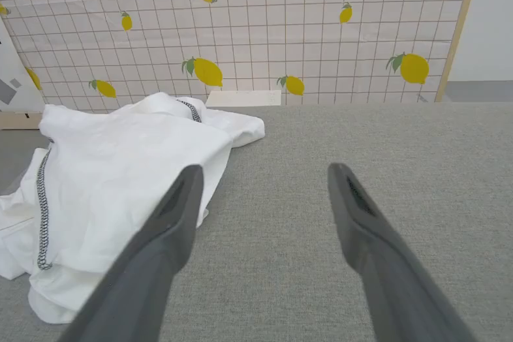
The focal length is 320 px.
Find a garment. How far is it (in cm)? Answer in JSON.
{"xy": [109, 189], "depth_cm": 22.1}
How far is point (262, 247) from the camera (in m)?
0.252
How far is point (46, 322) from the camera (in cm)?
22.1
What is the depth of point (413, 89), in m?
0.923
